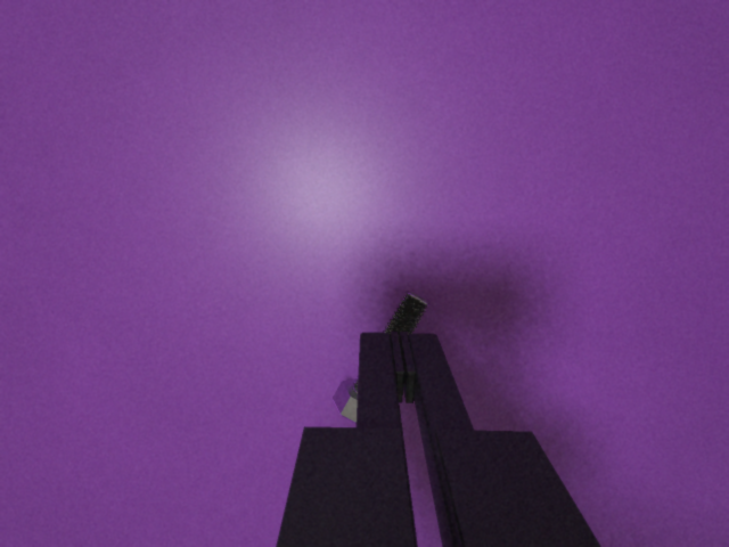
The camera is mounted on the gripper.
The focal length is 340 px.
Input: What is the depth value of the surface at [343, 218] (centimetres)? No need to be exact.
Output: 15 centimetres
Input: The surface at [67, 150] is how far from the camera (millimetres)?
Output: 157 millimetres
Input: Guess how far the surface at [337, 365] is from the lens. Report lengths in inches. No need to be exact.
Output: 6 inches
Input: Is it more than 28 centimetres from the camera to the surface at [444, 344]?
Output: no
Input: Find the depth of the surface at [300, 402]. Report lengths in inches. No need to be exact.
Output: 6 inches
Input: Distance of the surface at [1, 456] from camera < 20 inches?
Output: yes
